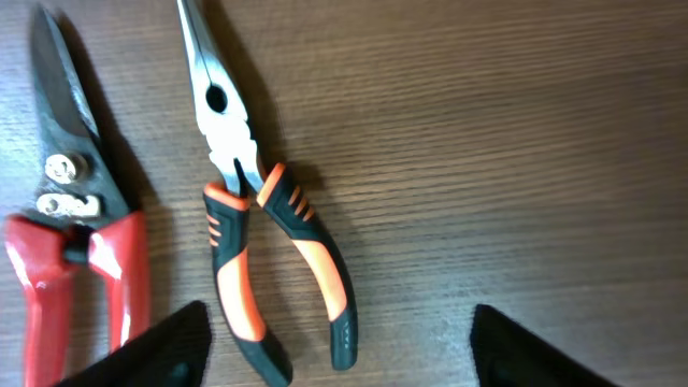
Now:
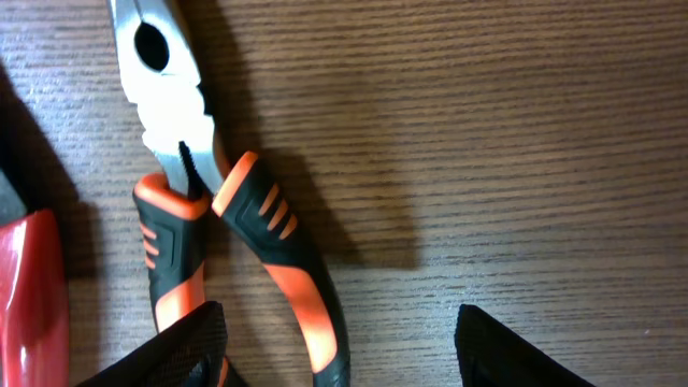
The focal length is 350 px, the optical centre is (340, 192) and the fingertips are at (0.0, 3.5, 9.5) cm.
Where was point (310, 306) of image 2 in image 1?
[327, 273]
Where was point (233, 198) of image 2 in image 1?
[271, 194]
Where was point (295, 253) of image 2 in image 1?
[313, 232]
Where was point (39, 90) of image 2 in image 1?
[134, 129]
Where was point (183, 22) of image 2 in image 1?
[235, 79]
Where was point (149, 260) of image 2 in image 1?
[213, 240]
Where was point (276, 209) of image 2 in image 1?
[299, 202]
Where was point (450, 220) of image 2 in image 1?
[424, 207]
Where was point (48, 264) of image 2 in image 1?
[141, 250]
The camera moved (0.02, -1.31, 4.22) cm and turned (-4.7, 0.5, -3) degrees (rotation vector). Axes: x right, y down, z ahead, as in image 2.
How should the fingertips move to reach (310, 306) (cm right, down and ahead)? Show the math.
Same point in image 1: (327, 273)
Lens distortion: small
Without the rotation = (327, 273) rotated by (4.7, -0.5, 3) degrees = (321, 242)
Shift in y = 242 - 306 = -64 px
Pixels from centre = 242 - 192 = 50 px
Depth = (focal length * move down - pixels from centre * move ahead) / shift = (350 * (-1.31) - 50 * 4.22) / (-64) = (-458.5 - 211) / (-64) = -669.5 / (-64) = 10.5 cm
Right of the camera = (x - centre x) * depth / focal length = (310 - 340) * 10.5 / 350 = -0.9 cm
Down from the camera = (y - centre y) * depth / focal length = (306 - 192) * 10.5 / 350 = 3.4 cm
Offset = (right, down, depth) - fingertips = (-0.9, 3.4, 10.5) - (0.0, 3.5, 9.5) = (-0.9, -0.1, 1.0) cm
If I closed now, would that point be between the fingertips? maybe
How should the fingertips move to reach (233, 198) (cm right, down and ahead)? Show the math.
Same point in image 1: (271, 194)
Lens distortion: small
Without the rotation = (271, 194) rotated by (4.7, -0.5, 3) degrees = (268, 162)
Shift in y = 162 - 198 = -36 px
Pixels from centre = 162 - 192 = -30 px
Depth = (focal length * move down - pixels from centre * move ahead) / shift = (350 * (-1.31) - (-30) * 4.22) / (-36) = (-458.5 - (-126.6)) / (-36) = -331.9 / (-36) = 9.2 cm
Right of the camera = (x - centre x) * depth / focal length = (233 - 340) * 9.2 / 350 = -2.8 cm
Down from the camera = (y - centre y) * depth / focal length = (198 - 192) * 9.2 / 350 = 0.2 cm
Offset = (right, down, depth) - fingertips = (-2.8, 0.2, 9.2) - (0.0, 3.5, 9.5) = (-2.8, -3.3, -0.3) cm
If I closed now, would that point be between the fingertips? no
